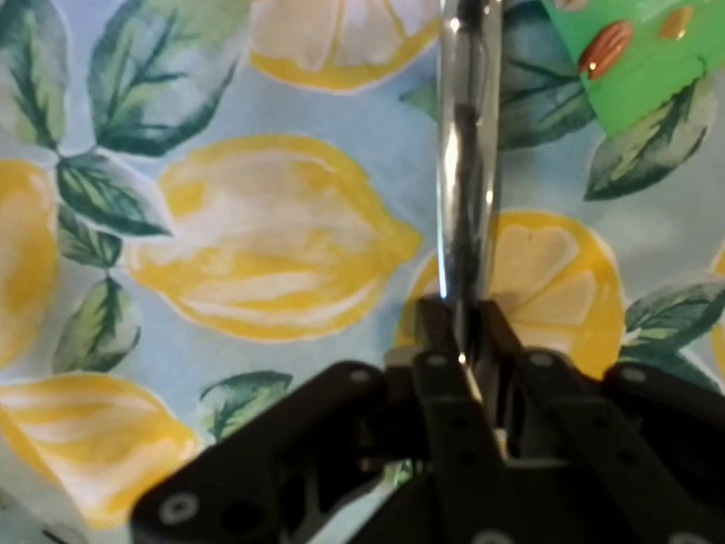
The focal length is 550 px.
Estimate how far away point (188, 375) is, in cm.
19.0
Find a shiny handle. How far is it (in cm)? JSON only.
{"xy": [470, 32], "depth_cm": 14.0}
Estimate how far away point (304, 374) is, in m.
0.19
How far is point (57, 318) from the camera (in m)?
0.18
